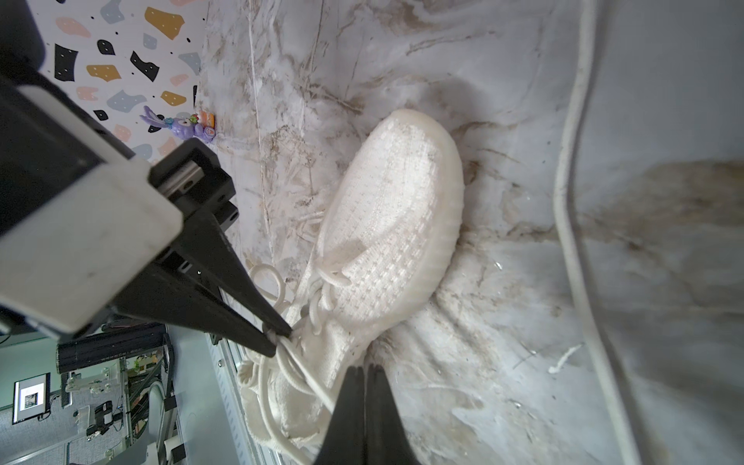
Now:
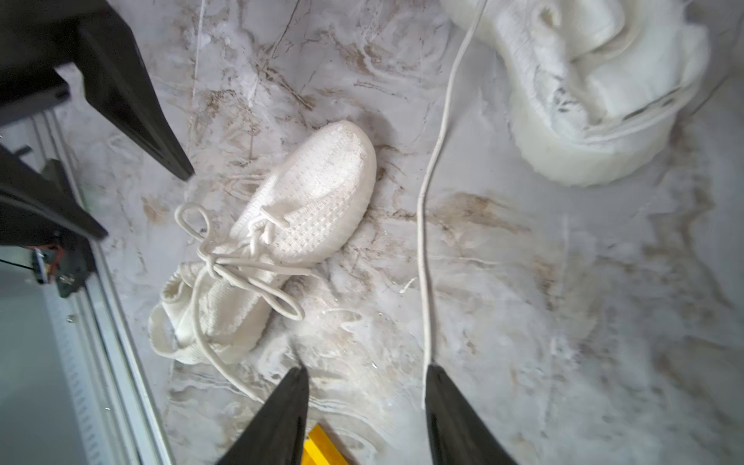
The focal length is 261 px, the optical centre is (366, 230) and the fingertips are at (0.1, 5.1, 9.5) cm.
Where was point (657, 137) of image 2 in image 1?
out of view
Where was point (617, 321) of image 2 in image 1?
out of view
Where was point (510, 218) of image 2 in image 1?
out of view
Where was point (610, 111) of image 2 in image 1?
out of view
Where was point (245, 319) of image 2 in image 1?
[323, 406]
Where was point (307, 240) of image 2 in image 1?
[378, 297]
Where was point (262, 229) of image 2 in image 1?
[320, 291]
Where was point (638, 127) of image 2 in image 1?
out of view
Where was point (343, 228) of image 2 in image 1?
[425, 271]
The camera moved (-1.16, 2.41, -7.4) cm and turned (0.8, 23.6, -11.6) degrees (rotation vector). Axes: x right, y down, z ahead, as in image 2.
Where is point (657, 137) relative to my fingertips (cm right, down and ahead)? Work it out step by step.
Same point in image 1: out of view, so can't triangulate
Estimated depth ≈ 13.4 cm
Right of the camera ≈ 15.0 cm
Down from the camera ≈ -4.5 cm
From the fingertips = (right, down, depth) - fingertips = (15.0, -4.5, 13.4) - (0.1, 5.1, 9.5) = (14.9, -9.6, 3.9) cm
If I closed now, would that point be between the fingertips? no
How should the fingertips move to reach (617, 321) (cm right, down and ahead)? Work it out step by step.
Same point in image 1: out of view, so can't triangulate
Estimated depth ≈ 16.3 cm
Right of the camera ≈ 15.7 cm
Down from the camera ≈ 5.3 cm
From the fingertips = (right, down, depth) - fingertips = (15.7, 5.3, 16.3) - (0.1, 5.1, 9.5) = (15.6, 0.2, 6.8) cm
If I closed now, would that point be between the fingertips? no
